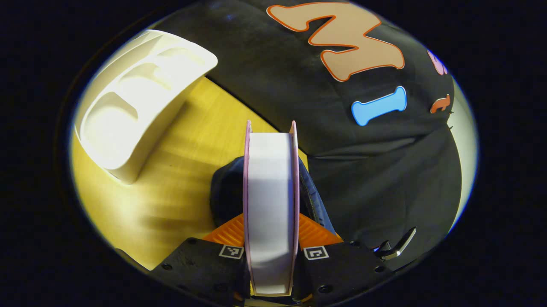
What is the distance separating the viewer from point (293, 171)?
0.094m

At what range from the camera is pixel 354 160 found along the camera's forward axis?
1.502ft

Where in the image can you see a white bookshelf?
(132, 102)

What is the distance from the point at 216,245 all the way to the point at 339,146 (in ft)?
1.544

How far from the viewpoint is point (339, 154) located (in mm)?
462

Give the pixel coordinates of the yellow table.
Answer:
(188,170)

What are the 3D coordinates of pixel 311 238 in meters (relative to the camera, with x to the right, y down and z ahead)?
(0.027, 0.069, 0.080)

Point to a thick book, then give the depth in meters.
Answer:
(270, 200), 0.087 meters

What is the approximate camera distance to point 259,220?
8.2 centimetres

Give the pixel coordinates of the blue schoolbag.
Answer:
(224, 196)

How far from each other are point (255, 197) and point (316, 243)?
0.190 ft

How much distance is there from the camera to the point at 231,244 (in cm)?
7.3

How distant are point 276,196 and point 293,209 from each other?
0.053 ft

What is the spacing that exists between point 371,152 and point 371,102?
22.1 centimetres

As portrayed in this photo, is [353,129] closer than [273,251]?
No

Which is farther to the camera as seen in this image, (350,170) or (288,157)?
(350,170)

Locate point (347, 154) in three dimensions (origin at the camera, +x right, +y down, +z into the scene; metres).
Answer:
(0.270, -0.003, 0.450)

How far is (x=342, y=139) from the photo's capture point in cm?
41.6

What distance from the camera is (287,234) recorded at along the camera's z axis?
80 mm

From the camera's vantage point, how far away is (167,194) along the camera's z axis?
204mm

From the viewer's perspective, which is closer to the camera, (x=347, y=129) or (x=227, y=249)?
(x=227, y=249)
